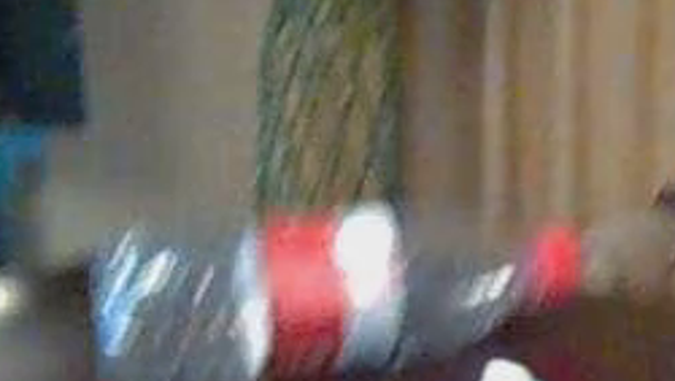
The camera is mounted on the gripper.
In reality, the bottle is 6.3 cm wide.
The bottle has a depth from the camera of 42.8 cm.
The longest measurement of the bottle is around 21.4 cm.
